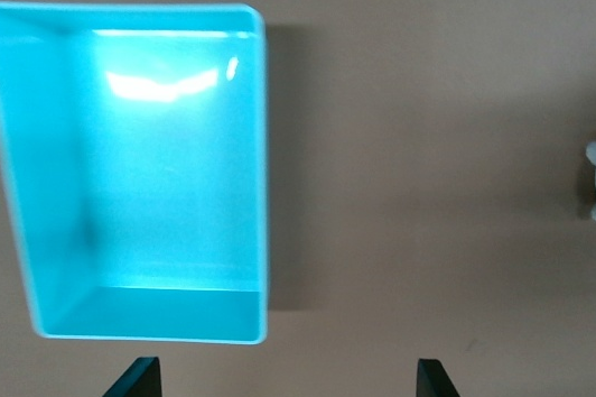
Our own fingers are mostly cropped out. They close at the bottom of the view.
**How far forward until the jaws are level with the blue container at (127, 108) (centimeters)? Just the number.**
32.9

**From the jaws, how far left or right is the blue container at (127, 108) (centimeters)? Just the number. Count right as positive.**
-20.0

